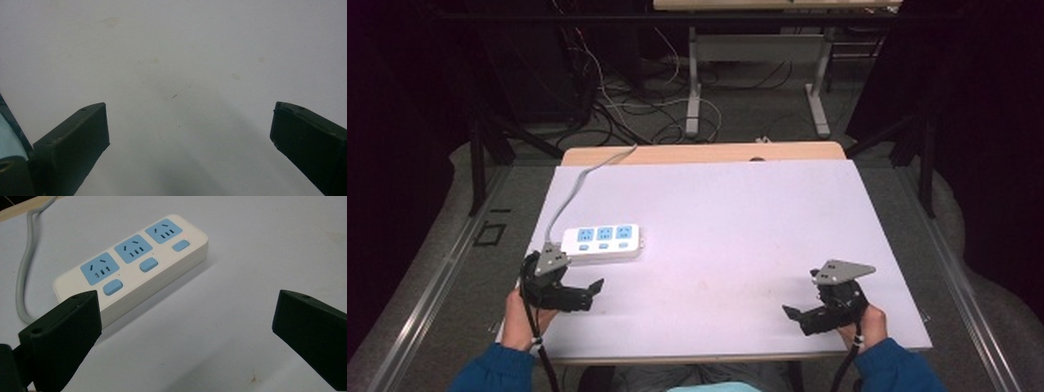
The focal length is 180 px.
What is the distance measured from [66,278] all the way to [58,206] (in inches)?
8.61

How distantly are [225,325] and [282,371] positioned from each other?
5.8 centimetres

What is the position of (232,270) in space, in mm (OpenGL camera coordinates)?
(67, 27, -204)

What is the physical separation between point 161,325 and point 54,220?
0.272m

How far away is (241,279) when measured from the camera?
0.645 feet

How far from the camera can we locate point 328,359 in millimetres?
68

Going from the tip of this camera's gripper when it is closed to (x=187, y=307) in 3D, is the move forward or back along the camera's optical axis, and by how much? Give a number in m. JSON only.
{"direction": "forward", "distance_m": 0.074}

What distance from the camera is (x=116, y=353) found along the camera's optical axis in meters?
0.169

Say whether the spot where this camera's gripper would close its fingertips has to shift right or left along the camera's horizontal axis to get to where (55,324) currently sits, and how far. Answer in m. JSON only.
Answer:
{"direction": "left", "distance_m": 0.052}

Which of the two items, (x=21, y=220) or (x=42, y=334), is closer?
(x=42, y=334)

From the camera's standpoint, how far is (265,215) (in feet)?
0.813

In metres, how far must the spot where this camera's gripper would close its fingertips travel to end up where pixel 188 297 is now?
0.081

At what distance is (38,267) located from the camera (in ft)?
0.789

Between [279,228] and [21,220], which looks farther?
[21,220]

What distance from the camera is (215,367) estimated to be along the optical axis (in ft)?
0.504

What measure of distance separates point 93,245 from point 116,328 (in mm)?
138

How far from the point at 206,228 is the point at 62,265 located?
0.663 feet

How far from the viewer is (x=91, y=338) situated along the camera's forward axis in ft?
0.271

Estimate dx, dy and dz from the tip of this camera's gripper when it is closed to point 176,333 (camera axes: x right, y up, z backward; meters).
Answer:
(-0.007, -0.036, -0.061)

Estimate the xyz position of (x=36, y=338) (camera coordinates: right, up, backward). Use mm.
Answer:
(-43, -14, -55)

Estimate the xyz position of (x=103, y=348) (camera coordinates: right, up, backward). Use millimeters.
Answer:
(-68, -54, -172)

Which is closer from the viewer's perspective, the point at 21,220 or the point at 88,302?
the point at 88,302

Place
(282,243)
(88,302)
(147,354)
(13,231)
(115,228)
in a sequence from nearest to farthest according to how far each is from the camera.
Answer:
(88,302)
(147,354)
(282,243)
(115,228)
(13,231)

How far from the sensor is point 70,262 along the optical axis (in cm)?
24.0

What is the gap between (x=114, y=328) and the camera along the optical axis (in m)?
0.182

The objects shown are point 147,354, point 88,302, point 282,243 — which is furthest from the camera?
point 282,243

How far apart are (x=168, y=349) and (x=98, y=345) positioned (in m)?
0.069
